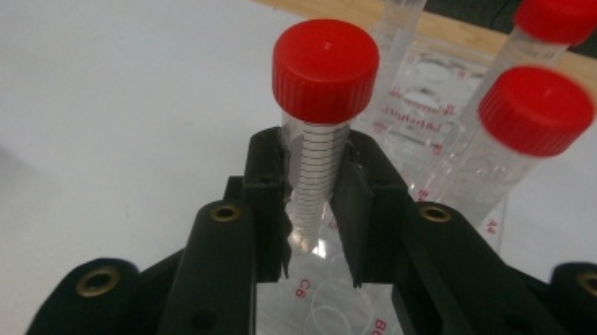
The red cap at (326, 51) is approximately 1.6 cm in width.
Along the camera's viewing axis, the red cap at (326, 51) is 5.6 cm out.
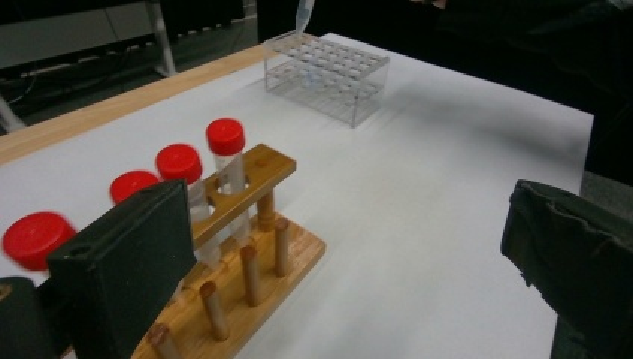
Along the camera's viewing axis, the red cap at (224, 130) is 17.7 cm out.
